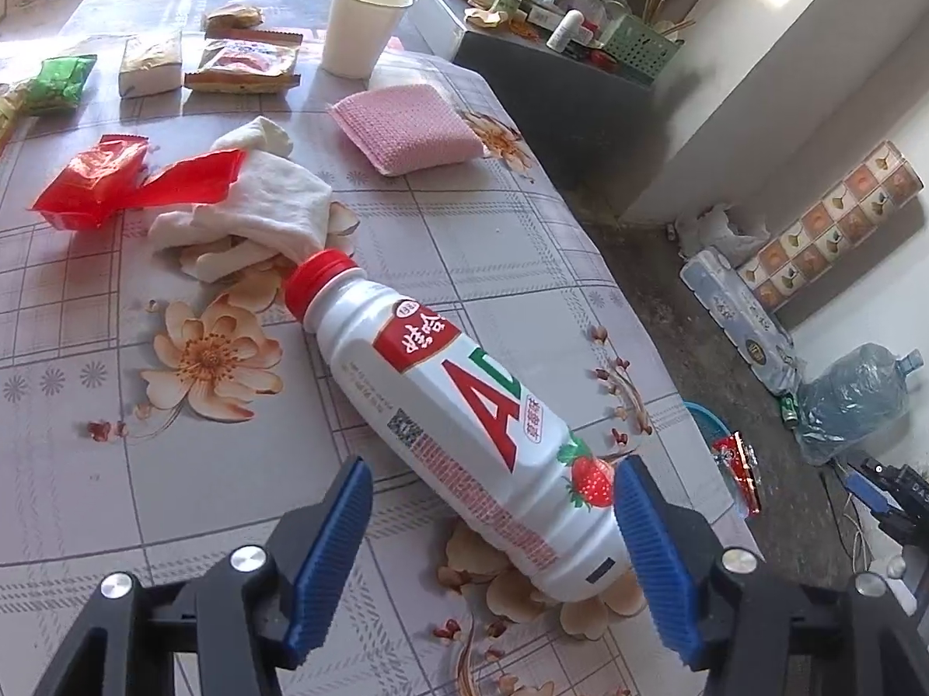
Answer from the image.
If a photographer sorted just the bottle near 437,398 and the white paper cup into near and far layers, would the bottle near 437,398 go in the background or the foreground? Answer: The foreground.
Pushing a blind up over this picture from the bottom, which disappears first: the pink sponge or the white paper cup? Answer: The pink sponge.
If both were the same real size, which would look bigger in the photo: the pink sponge or the bottle near 437,398? Answer: The bottle.
Reading the image from its top edge downward, does the white paper cup come before the bottle near 437,398? Answer: Yes.
